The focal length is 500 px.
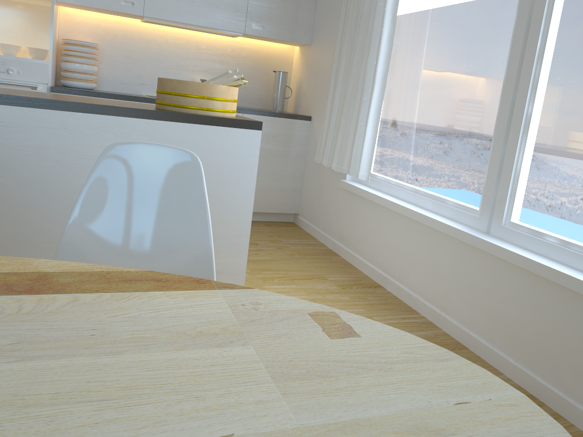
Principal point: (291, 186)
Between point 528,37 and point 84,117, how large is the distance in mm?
1936

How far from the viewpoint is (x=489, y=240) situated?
2.30 meters

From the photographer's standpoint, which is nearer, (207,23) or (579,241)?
(579,241)

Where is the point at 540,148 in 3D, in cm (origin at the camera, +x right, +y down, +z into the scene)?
(109, -17, 221)

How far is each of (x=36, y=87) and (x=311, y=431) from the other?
3.58 metres

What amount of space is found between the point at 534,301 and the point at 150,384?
1.93 metres

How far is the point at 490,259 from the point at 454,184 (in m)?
0.53

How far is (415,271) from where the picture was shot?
284 centimetres

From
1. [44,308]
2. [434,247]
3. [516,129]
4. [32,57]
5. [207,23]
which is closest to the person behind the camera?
[44,308]

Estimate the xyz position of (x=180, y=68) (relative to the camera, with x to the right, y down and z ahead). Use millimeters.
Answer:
(-961, -1026, 4374)

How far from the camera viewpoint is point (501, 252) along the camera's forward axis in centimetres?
220

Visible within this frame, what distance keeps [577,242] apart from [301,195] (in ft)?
8.50

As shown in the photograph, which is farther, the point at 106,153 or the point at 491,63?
the point at 491,63

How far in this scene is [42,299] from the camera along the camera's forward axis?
74cm

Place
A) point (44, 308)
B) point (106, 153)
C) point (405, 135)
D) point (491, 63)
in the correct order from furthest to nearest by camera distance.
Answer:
point (405, 135) → point (491, 63) → point (106, 153) → point (44, 308)

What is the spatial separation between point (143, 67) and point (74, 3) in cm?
76

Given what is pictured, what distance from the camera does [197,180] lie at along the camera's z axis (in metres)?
1.34

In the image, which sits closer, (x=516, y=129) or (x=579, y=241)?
(x=579, y=241)

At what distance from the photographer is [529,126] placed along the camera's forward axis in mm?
2251

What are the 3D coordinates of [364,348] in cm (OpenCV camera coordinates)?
(10, 23, 71)

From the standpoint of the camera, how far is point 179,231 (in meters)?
1.33

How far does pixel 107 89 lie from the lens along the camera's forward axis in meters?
4.19

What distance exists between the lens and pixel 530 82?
2.24 metres
